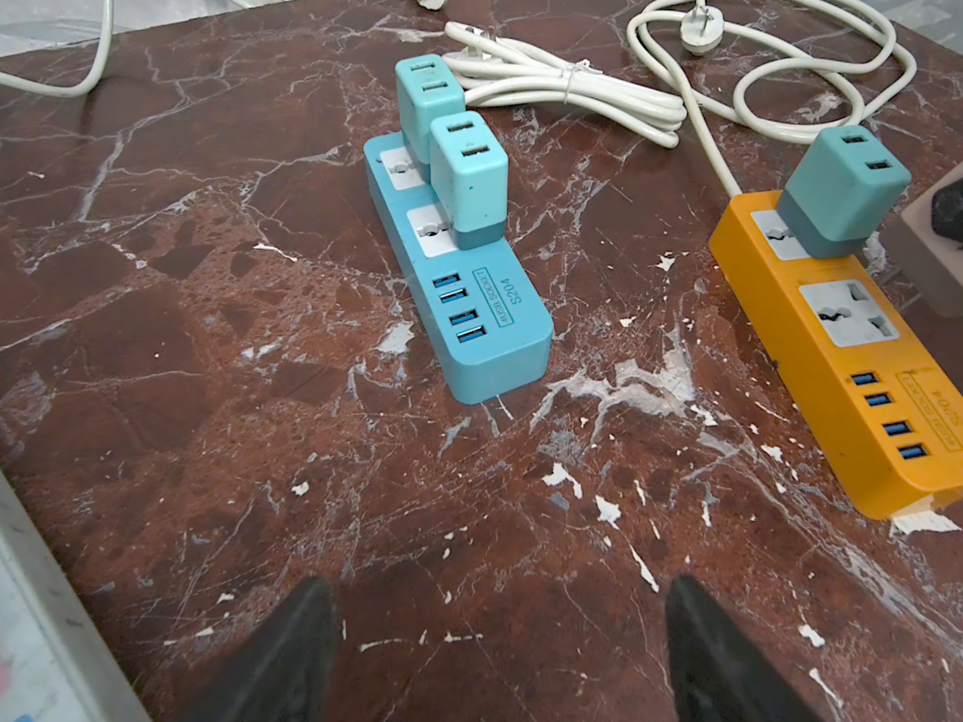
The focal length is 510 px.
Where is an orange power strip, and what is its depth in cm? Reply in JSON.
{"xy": [856, 369], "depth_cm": 21.9}
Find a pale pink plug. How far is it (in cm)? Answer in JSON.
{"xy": [917, 265], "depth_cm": 19.8}
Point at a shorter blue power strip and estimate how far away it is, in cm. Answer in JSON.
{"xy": [468, 307], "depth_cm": 22.9}
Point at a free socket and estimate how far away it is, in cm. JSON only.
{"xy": [846, 314], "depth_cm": 24.0}
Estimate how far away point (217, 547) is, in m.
0.20
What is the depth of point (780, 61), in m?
0.40
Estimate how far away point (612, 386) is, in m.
0.24
